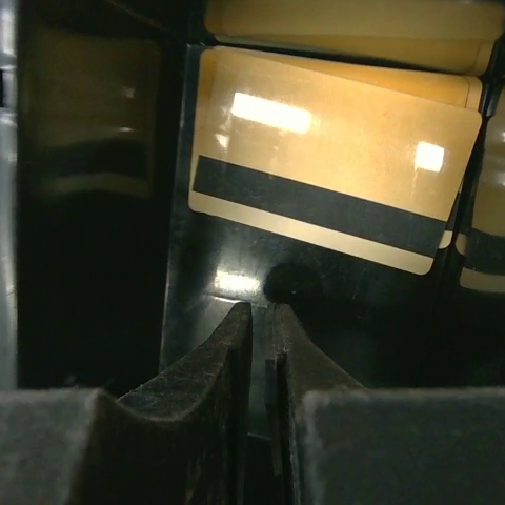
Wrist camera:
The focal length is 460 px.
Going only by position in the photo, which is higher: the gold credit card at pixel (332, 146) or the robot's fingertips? The gold credit card at pixel (332, 146)
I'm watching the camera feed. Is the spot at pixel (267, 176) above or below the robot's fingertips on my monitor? Above
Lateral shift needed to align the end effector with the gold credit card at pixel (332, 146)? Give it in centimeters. Right 2.4 centimetres
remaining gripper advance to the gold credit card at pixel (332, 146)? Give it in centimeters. 4.3 centimetres
